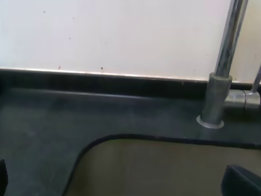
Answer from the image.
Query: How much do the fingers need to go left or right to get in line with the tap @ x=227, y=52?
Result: Right: 173mm
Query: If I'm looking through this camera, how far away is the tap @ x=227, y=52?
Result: About 360mm
